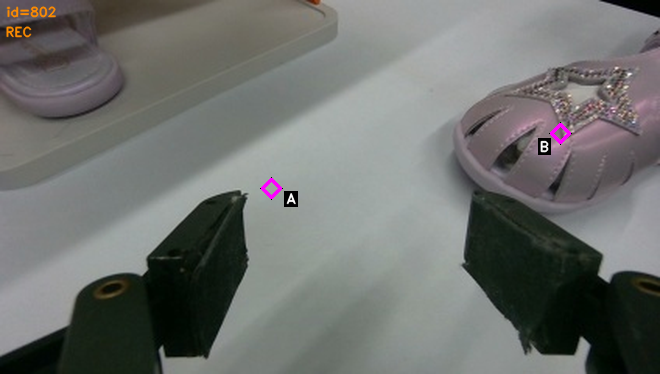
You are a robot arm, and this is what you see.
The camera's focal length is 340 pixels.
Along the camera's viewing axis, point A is 16.3 cm out.
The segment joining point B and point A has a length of 12.6 cm.
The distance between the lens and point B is 13.3 cm.
